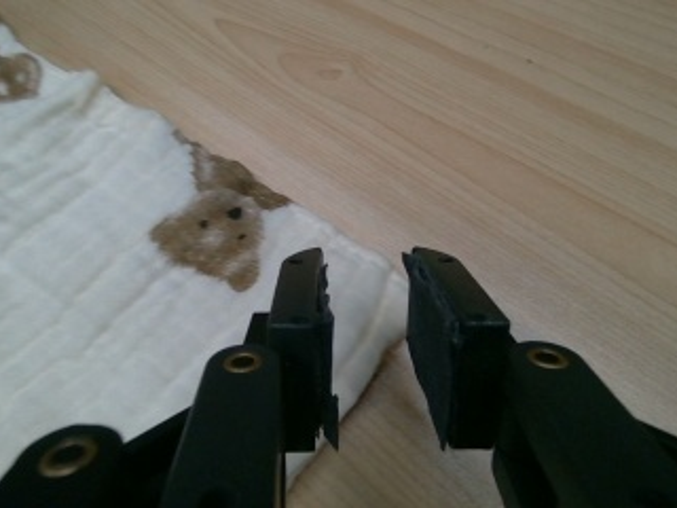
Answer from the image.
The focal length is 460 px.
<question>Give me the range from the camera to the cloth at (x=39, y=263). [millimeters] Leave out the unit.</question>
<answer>144</answer>
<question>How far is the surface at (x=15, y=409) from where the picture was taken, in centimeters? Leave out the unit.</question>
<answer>12</answer>
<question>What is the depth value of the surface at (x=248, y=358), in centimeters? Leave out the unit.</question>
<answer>7</answer>
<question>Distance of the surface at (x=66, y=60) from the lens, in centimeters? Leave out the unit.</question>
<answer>19</answer>
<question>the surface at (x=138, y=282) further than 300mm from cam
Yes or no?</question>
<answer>No</answer>
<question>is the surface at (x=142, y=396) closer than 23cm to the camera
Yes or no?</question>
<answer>Yes</answer>
